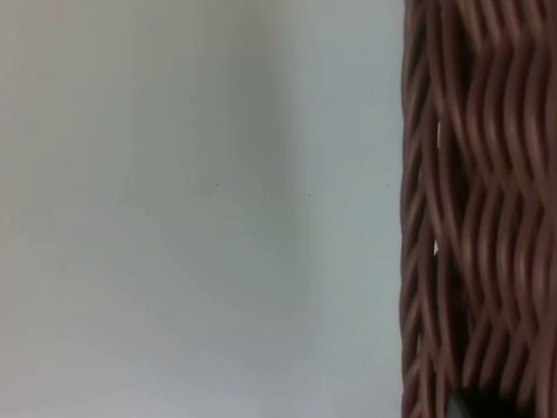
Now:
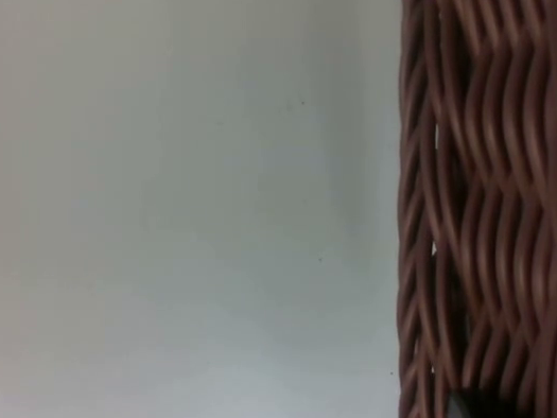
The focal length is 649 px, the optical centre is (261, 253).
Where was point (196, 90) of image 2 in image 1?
[113, 168]
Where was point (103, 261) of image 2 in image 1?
[12, 333]
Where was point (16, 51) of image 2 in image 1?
out of view
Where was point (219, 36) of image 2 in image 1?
[136, 119]
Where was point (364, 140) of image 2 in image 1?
[275, 218]
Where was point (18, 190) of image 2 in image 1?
out of view
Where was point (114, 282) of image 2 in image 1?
[22, 355]
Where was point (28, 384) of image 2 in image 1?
out of view
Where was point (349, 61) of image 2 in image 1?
[261, 145]
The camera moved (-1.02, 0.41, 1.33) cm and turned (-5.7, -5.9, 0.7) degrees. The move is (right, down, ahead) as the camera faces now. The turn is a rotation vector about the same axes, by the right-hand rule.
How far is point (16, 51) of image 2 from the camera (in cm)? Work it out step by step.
Match in image 1: out of view, so can't triangulate
Depth ~ 28.4 cm
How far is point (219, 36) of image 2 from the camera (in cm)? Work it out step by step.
Match in image 1: (136, 119)
Lens distortion: small
Without the rotation = (136, 119) rotated by (5.7, 5.9, -0.7) degrees = (200, 54)
Disparity in x = 200 - 219 = -19 px
Pixels from centre = 200 - 261 = -61 px
Depth = (focal length * move right - pixels from centre * move ahead) / disparity = (649 * (-1.02) - (-61) * 1.33) / (-19) = (-661.98 - (-81.13)) / (-19) = -580.85 / (-19) = 30.6 cm
